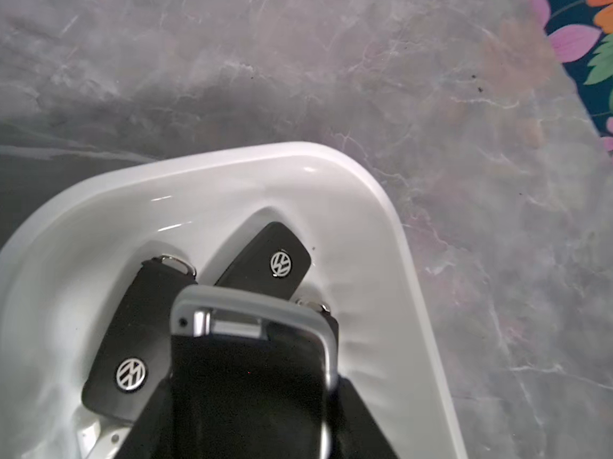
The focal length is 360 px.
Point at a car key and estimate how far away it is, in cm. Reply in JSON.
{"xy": [268, 269], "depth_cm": 18.5}
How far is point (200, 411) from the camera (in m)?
0.080
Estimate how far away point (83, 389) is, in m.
0.147
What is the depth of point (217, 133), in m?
0.210
